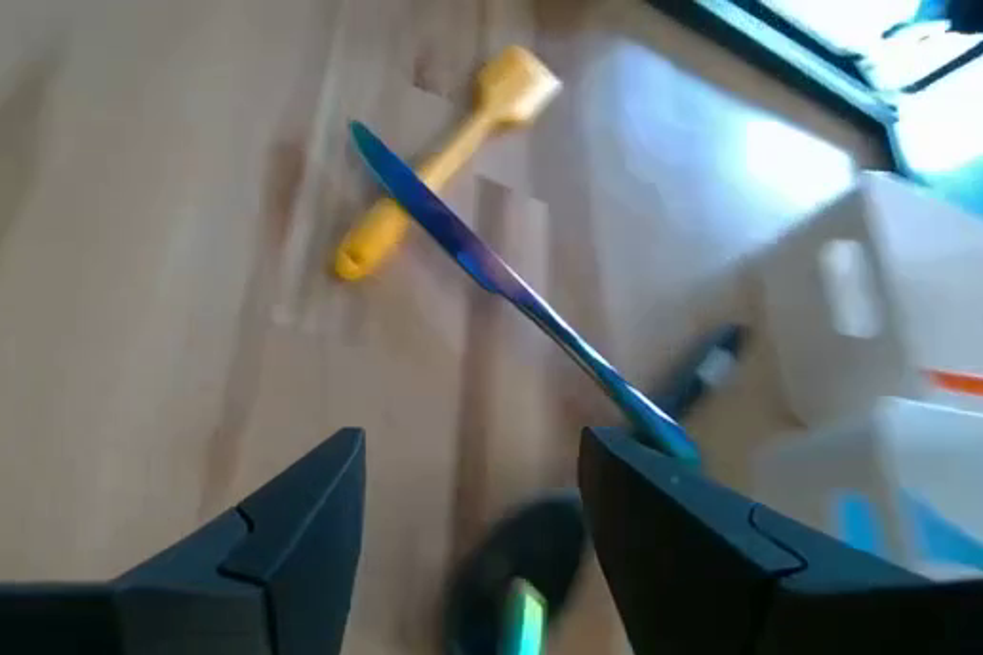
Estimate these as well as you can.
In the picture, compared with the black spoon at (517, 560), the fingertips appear higher.
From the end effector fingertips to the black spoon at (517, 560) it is 6 inches.
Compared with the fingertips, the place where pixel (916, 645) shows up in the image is lower.
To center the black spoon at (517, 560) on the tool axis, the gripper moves 1 inch to the right and 4 inches down.
